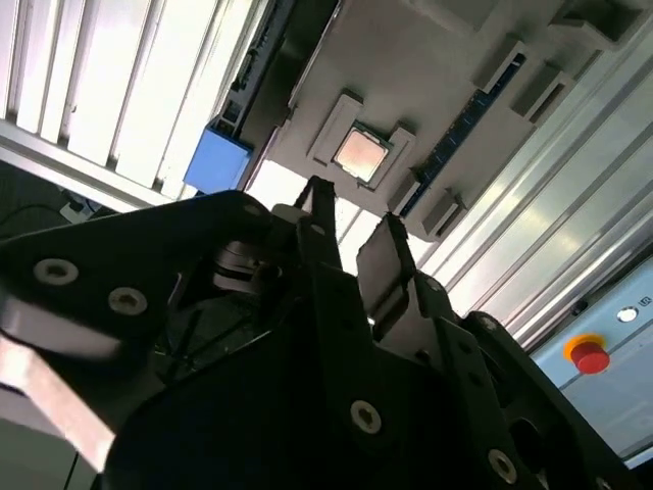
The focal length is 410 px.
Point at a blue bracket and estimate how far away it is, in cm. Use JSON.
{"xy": [218, 159], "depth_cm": 16.3}
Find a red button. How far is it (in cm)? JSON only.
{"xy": [589, 354], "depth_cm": 36.3}
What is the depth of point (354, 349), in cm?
7.6
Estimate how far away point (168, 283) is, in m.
0.08
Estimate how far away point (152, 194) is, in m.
0.35
